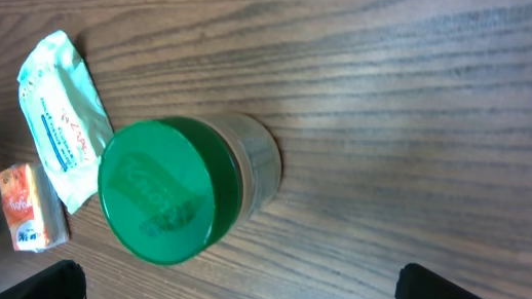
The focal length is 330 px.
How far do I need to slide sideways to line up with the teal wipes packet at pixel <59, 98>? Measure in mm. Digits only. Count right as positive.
-138
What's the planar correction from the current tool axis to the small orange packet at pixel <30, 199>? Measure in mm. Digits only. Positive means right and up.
[-182, -79]
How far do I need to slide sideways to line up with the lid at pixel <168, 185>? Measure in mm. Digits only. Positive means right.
-31
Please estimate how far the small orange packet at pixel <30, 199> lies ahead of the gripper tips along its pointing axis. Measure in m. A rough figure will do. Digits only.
0.17
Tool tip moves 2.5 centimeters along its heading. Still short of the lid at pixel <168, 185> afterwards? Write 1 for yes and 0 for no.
1
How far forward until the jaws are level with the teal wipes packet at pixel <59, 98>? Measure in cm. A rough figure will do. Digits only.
17
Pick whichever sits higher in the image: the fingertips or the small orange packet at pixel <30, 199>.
the small orange packet at pixel <30, 199>
